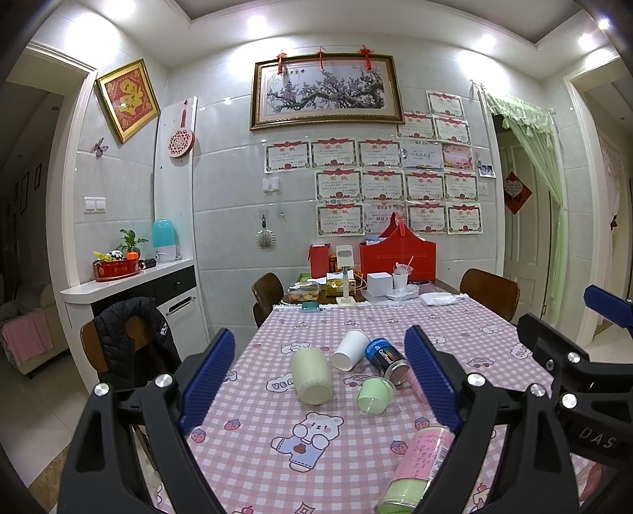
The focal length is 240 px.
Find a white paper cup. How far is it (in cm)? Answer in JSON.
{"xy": [350, 350], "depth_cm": 51.6}
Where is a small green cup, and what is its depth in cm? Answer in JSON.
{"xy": [375, 394], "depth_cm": 35.9}
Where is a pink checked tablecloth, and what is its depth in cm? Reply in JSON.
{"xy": [348, 447], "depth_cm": 29.6}
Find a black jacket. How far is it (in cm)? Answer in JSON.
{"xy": [117, 335], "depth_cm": 65.7}
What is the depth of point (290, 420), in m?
0.36
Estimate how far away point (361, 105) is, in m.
1.28
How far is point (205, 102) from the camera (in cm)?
131.8
